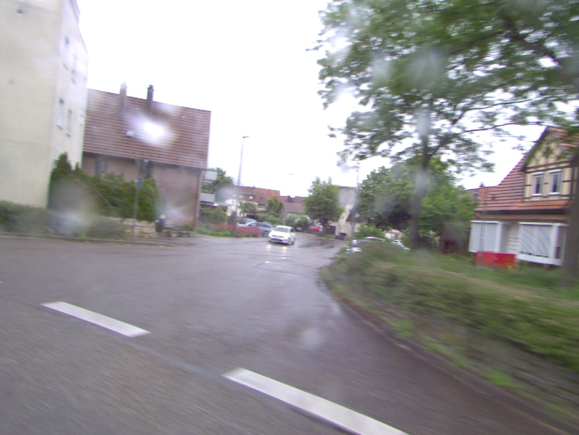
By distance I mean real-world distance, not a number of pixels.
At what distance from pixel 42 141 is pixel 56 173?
1375 millimetres

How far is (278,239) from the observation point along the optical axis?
3089 centimetres

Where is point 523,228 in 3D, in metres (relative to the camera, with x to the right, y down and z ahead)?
(14.77, 0.69, 21.60)

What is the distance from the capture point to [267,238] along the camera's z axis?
3646cm

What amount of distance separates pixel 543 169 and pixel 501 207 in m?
3.85

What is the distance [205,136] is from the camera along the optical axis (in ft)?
106

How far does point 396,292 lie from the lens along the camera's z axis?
229 inches

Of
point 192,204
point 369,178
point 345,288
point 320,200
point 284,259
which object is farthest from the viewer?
point 320,200

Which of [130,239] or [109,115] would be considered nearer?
[130,239]

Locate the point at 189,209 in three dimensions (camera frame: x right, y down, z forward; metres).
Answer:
(-8.17, -0.63, 29.90)

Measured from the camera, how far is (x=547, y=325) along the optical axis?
11.2 feet

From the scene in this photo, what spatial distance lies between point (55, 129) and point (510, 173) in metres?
29.7

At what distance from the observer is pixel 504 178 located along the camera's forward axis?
89.8 ft

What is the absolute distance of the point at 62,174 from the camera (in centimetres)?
1692

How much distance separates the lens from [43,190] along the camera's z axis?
640 inches

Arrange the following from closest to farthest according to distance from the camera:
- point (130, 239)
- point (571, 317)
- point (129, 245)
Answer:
point (571, 317) → point (129, 245) → point (130, 239)

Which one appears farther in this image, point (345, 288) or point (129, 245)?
point (129, 245)

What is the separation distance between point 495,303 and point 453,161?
32.0ft

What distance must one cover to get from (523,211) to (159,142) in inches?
1090

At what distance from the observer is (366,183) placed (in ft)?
192

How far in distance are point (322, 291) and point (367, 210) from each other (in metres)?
52.1

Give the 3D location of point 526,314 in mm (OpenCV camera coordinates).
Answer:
(2531, 993, 3629)

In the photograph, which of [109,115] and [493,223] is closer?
[493,223]
